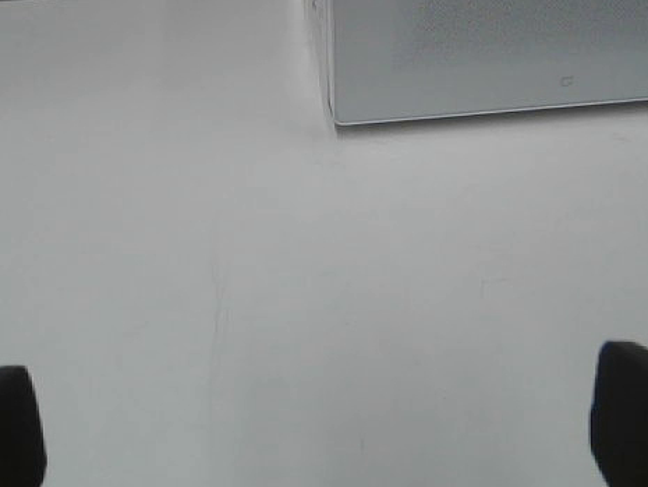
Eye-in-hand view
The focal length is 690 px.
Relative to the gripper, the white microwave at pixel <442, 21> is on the right.
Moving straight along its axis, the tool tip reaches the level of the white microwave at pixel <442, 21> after 40 centimetres.
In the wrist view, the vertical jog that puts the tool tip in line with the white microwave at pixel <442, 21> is 4 centimetres up.
